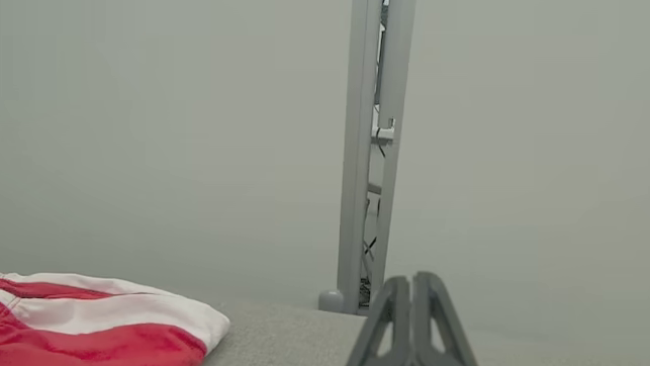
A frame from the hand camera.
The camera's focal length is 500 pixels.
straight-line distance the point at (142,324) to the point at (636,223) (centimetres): 60.4
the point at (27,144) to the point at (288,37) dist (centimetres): 40.5
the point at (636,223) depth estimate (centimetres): 61.9
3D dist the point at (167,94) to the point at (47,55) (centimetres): 16.8
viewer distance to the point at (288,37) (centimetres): 66.3
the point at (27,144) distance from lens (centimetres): 76.6
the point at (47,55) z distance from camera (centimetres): 72.7
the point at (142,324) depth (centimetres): 35.5
